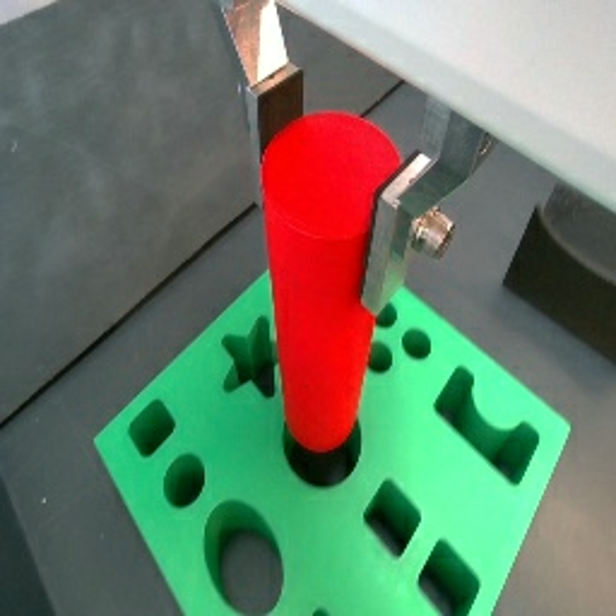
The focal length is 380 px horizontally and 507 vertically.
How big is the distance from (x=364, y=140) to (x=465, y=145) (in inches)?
1.94

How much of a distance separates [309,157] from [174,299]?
0.916 ft

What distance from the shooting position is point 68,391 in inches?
13.13

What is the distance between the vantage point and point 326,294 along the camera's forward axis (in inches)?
5.42

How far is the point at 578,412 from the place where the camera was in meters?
0.31

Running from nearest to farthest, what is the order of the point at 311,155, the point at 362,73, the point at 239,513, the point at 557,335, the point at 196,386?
the point at 311,155 < the point at 239,513 < the point at 196,386 < the point at 557,335 < the point at 362,73

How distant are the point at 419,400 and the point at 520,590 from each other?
0.373 ft

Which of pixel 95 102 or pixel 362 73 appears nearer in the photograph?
pixel 95 102

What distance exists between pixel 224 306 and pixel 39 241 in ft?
0.54

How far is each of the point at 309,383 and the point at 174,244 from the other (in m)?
0.26

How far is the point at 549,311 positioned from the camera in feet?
1.16

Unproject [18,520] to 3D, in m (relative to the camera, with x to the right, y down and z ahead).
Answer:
(-0.212, 0.118, 0.280)

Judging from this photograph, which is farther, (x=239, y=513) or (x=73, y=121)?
(x=73, y=121)

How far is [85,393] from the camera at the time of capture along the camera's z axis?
33.2 centimetres

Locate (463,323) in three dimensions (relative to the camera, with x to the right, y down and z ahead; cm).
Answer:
(15.4, 0.9, 35.6)

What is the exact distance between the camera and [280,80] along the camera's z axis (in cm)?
13.8

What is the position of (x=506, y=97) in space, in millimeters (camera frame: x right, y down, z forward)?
(35, -28, 64)

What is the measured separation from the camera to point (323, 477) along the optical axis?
28.7cm

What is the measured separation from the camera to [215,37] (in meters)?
0.41

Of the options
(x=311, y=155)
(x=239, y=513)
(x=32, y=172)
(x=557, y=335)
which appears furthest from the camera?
(x=557, y=335)

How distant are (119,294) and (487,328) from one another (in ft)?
1.15

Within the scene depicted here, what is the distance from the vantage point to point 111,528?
27.6cm

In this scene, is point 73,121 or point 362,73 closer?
point 73,121
